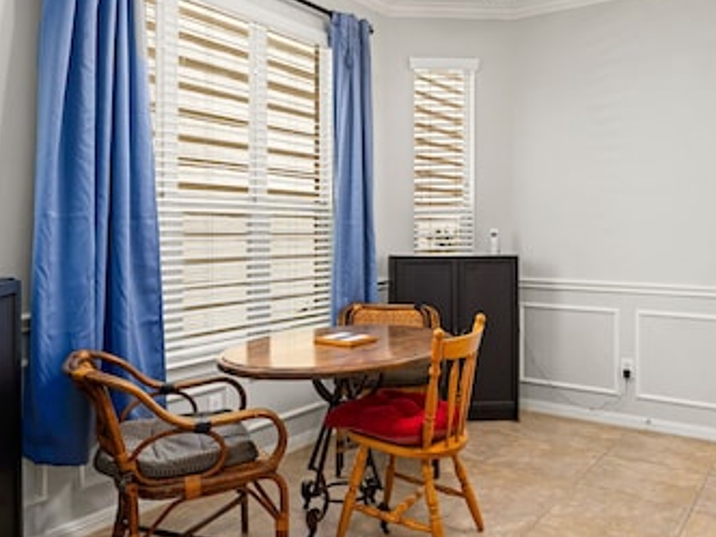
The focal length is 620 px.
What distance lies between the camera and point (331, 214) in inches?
155

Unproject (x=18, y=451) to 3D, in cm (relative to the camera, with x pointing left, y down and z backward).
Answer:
(117, 63, -219)

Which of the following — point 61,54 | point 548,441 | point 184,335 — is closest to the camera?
point 61,54

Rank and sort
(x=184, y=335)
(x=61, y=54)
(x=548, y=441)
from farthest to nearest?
(x=548, y=441) > (x=184, y=335) > (x=61, y=54)

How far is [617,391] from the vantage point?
4.22 metres

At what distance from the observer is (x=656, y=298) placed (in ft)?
13.3

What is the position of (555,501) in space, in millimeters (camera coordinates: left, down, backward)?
(-946, 1109, -3031)

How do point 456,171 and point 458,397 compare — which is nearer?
point 458,397

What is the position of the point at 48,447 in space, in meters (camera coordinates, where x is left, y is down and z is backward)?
(1.17, 0.67, -2.40)

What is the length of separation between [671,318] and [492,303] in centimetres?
114

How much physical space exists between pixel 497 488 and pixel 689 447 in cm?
144

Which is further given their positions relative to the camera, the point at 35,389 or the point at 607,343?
the point at 607,343

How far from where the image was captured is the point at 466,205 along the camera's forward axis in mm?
4513

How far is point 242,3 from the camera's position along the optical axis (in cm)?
328

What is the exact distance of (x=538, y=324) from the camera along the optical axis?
4479 mm

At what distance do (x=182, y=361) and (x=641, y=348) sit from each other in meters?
2.93

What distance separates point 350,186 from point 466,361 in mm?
1739

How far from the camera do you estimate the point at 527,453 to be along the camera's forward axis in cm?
366

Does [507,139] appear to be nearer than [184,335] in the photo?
No

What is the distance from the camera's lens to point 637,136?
160 inches

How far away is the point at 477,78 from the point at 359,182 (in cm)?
132

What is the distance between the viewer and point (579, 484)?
324 cm

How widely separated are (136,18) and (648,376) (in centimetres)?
368
